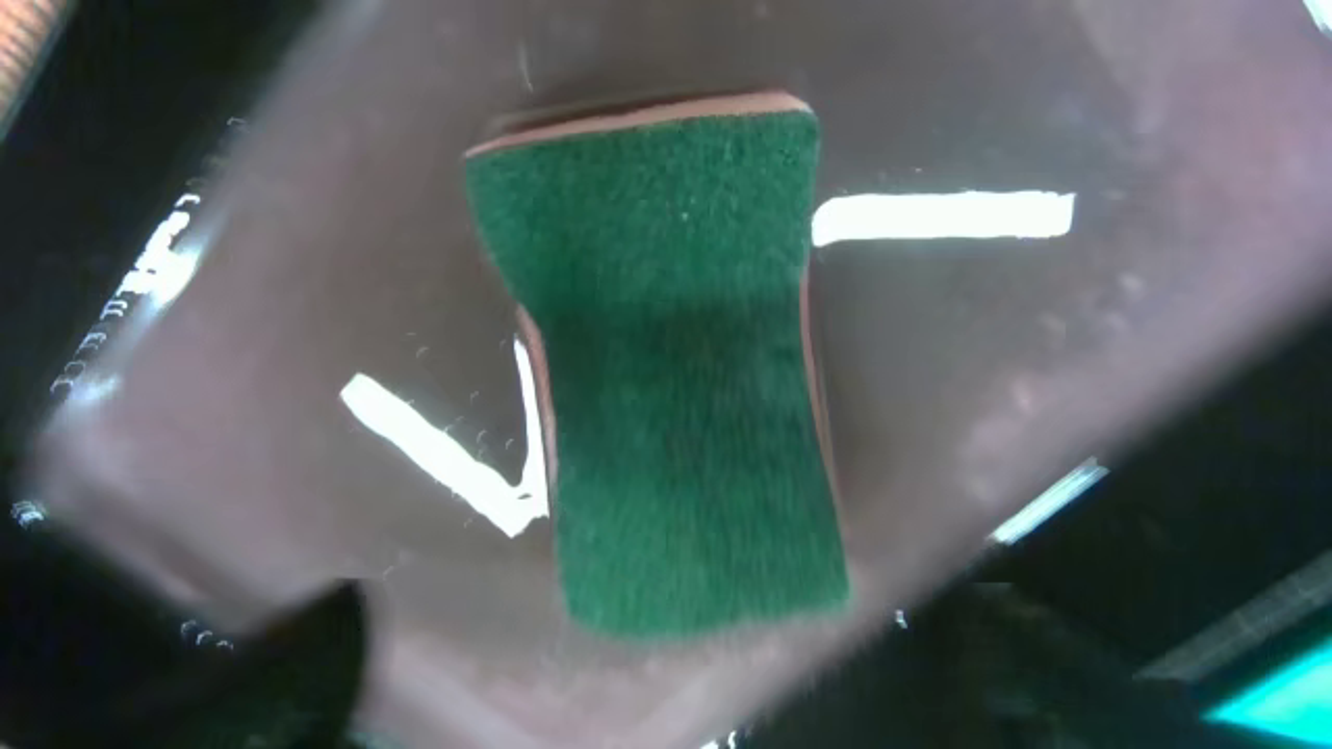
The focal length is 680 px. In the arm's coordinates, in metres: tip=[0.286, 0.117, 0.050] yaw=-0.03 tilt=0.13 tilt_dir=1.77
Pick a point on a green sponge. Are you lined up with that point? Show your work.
Green sponge: pixel (671, 375)
Where the gripper would land: (667, 526)
Offset right in the picture ≈ 0.000 m
Offset up in the picture ≈ 0.027 m
Picture right, in the arm's axes = (cos(yaw), sin(yaw)) = (cos(-0.03), sin(-0.03)) = (1.000, -0.030)
Picture up, in the arm's axes = (-sin(yaw), cos(yaw)) = (0.030, 1.000)
Move = offset right × picture right + offset up × picture up = 0.000 × (1.000, -0.030) + 0.027 × (0.030, 1.000) = (0.001, 0.027) m
Goal = tip + move = (0.286, 0.117) + (0.001, 0.027) = (0.287, 0.144) m
Length of the move = √(0.001² + 0.027²) = 0.027 m
Lined up (within 0.02 m)? 0.027 ≥ 0.02, so no
